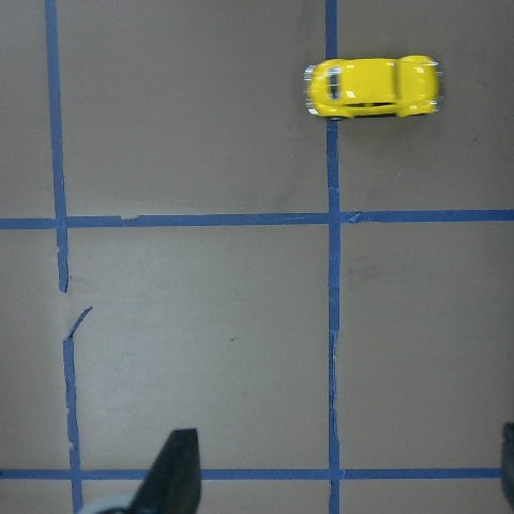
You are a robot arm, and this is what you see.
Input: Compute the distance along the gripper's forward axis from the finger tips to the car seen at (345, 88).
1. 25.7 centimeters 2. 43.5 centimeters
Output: 1. 25.7 centimeters
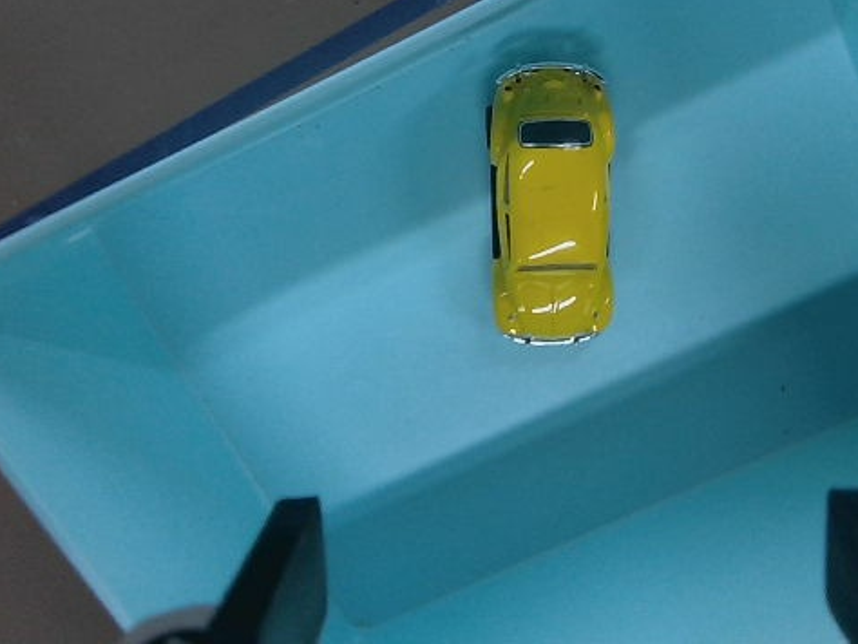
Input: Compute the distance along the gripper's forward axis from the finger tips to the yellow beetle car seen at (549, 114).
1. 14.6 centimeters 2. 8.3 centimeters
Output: 1. 14.6 centimeters
